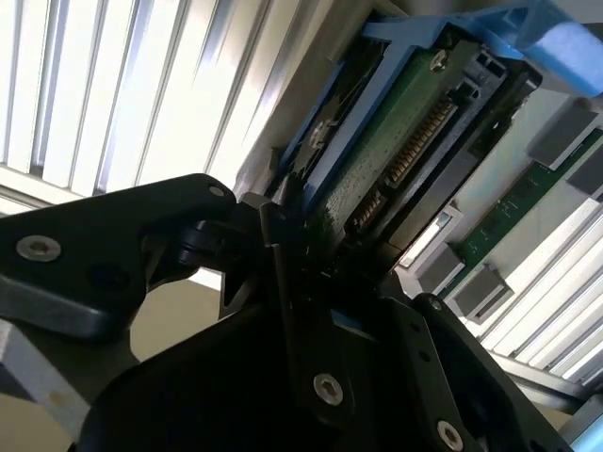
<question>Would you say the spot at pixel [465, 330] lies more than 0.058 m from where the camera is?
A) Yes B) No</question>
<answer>A</answer>
